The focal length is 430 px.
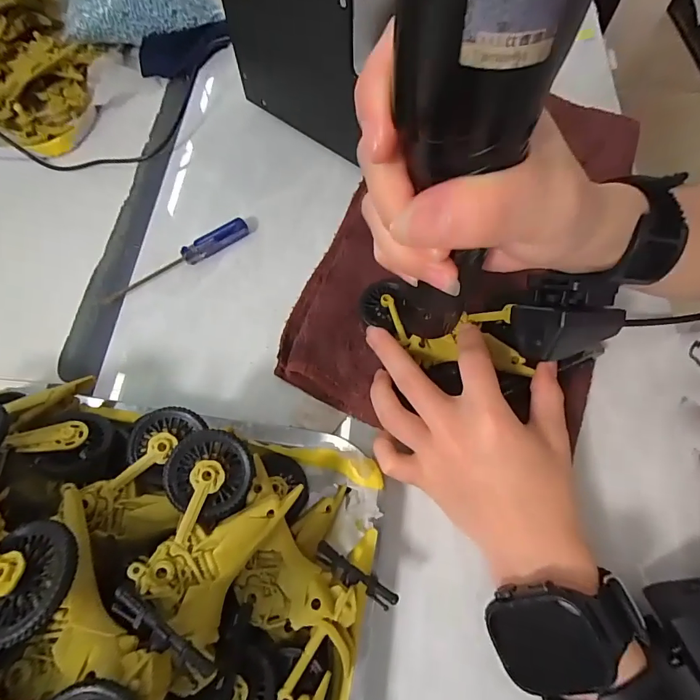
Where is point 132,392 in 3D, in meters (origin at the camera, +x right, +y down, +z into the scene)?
(-0.144, 0.028, 0.283)

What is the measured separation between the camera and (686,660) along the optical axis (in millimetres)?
194

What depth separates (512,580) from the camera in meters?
0.211

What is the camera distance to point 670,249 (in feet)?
0.671

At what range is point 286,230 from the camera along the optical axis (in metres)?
0.341

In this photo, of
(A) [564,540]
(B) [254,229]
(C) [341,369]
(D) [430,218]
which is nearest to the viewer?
(D) [430,218]

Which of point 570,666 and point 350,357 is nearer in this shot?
point 570,666

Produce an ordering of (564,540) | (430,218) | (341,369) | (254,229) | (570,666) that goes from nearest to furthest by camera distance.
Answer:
(430,218) → (570,666) → (564,540) → (341,369) → (254,229)

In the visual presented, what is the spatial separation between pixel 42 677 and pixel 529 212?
21.8 centimetres

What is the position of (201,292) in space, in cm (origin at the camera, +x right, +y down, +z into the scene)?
(-11.0, -4.3, 31.8)

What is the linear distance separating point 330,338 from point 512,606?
0.175 m

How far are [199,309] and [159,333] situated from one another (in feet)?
0.108

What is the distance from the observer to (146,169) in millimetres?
363

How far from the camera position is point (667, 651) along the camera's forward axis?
19.7 cm

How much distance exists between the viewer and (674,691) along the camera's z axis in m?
0.185

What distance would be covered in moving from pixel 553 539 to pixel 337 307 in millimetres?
185

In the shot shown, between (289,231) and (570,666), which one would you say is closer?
(570,666)

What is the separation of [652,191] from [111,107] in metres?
0.422

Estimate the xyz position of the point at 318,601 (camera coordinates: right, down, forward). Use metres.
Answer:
(-0.015, 0.117, 0.199)

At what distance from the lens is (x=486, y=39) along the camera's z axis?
9.2 centimetres

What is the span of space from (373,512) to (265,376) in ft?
0.380

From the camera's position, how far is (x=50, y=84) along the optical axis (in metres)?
0.375

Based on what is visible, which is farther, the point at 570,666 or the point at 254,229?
the point at 254,229
